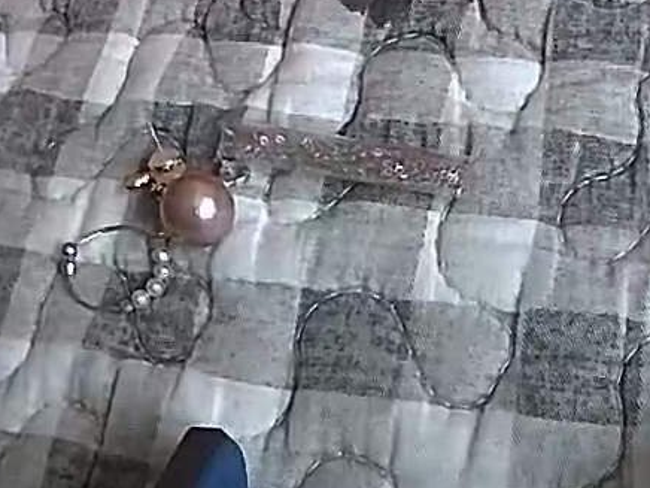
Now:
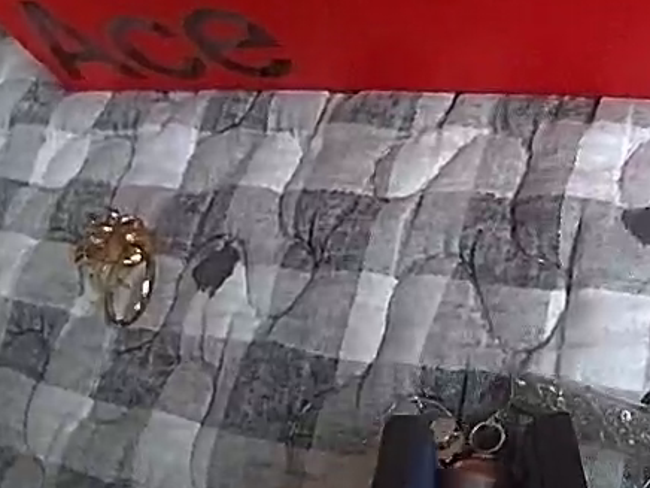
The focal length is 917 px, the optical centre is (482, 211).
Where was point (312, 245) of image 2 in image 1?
[67, 15]
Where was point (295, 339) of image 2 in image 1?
[47, 86]
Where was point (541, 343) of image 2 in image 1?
[258, 85]
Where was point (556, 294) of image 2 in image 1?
[274, 48]
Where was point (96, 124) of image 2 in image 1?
out of view
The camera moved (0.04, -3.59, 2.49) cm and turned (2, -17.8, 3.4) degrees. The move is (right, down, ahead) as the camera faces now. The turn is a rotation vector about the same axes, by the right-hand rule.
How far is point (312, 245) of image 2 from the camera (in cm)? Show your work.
In image 1: (67, 15)
Lens distortion: too large to triangulate
Depth by eye ≈ 16.3 cm
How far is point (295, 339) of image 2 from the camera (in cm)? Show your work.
In image 1: (47, 86)
Lens distortion: too large to triangulate
Depth by eye ≈ 15.3 cm
